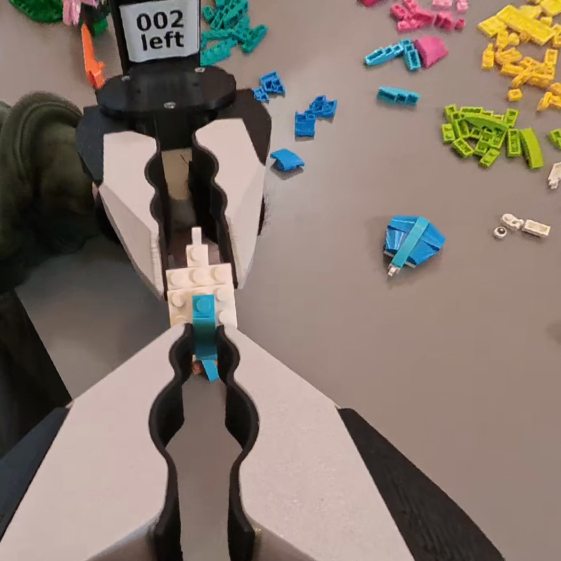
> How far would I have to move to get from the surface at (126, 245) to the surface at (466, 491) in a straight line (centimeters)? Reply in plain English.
Roughly 25.2 cm in a straight line.
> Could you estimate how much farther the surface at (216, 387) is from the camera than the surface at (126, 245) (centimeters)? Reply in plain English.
12.2 cm, approximately.
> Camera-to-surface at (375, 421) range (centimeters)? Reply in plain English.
About 28.9 cm.
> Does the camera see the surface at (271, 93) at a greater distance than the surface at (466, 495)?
yes
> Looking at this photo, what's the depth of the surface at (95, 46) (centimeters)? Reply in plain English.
Somewhere near 44.3 cm.
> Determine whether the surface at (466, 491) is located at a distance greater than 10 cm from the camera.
yes
